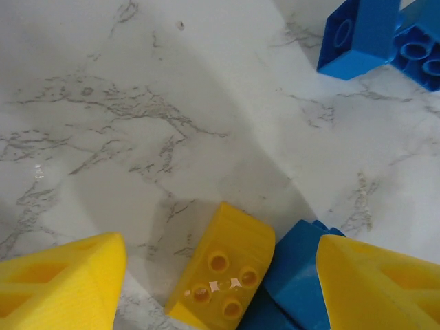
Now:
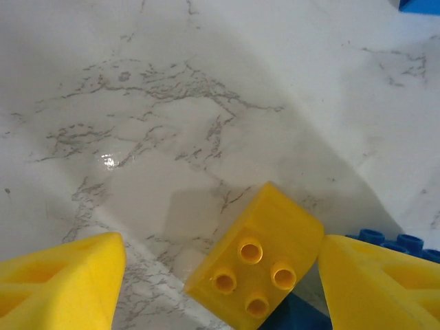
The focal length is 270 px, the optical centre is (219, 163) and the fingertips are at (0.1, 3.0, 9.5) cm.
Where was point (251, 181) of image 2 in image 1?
[196, 194]
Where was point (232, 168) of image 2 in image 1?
[180, 182]
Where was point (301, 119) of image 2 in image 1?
[241, 145]
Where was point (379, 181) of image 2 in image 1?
[300, 200]
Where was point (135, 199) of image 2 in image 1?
[85, 206]
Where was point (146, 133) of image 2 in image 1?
[103, 145]
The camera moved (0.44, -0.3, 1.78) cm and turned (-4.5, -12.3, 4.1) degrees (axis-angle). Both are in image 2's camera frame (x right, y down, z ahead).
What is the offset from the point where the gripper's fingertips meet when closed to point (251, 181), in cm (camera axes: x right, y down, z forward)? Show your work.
In image 1: (196, 194)
Lens distortion: small
With the camera's turn undone = (196, 194) rotated by (4.5, 12.3, -4.1) degrees = (256, 172)
Parallax in y = 172 - 181 = -9 px, too small to triangulate
Depth ≈ 12.2 cm
Right of the camera = (x - centre x) × depth / focal length = (251 - 219) × 12.2 / 270 = 1.4 cm
Down from the camera = (y - centre y) × depth / focal length = (181 - 163) × 12.2 / 270 = 0.8 cm
Offset = (right, down, depth) - fingertips = (1.4, 0.8, 12.2) - (0.1, 3.0, 9.5) = (1.3, -2.2, 2.7) cm
Would closing now pinch that exact spot? no
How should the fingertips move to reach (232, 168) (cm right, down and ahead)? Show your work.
In image 1: (180, 182)
Lens distortion: small
With the camera's turn undone = (180, 182) rotated by (4.5, 12.3, -4.1) degrees = (239, 161)
Parallax in x = 239 - 232 = 7 px, too small to triangulate
Depth ≈ 12.2 cm
Right of the camera = (x - centre x) × depth / focal length = (232 - 219) × 12.2 / 270 = 0.6 cm
Down from the camera = (y - centre y) × depth / focal length = (168 - 163) × 12.2 / 270 = 0.2 cm
Offset = (right, down, depth) - fingertips = (0.6, 0.2, 12.2) - (0.1, 3.0, 9.5) = (0.5, -2.8, 2.7) cm
Would closing now pinch that exact spot? no
